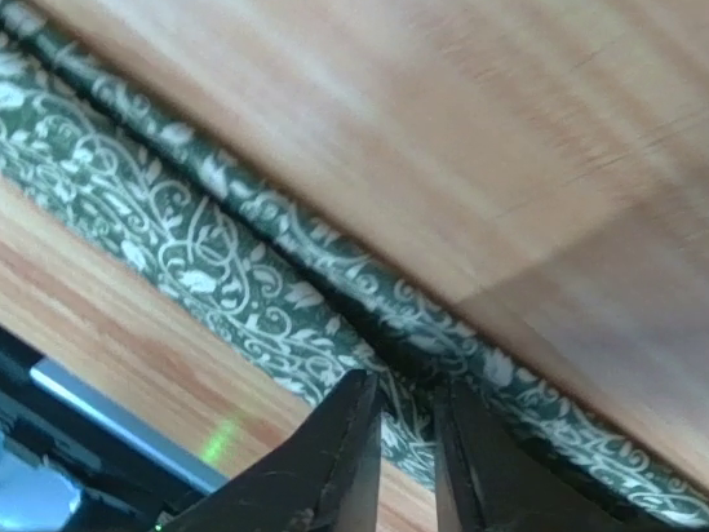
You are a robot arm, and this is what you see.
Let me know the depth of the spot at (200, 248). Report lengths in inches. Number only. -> 6.2
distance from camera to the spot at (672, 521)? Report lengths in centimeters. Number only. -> 15.2
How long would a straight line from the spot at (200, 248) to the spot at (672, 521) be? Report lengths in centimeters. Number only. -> 10.3
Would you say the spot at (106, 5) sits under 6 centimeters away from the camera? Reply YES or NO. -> NO
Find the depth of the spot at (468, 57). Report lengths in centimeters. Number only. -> 10.0
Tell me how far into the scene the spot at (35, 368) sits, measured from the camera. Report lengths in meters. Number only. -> 0.317
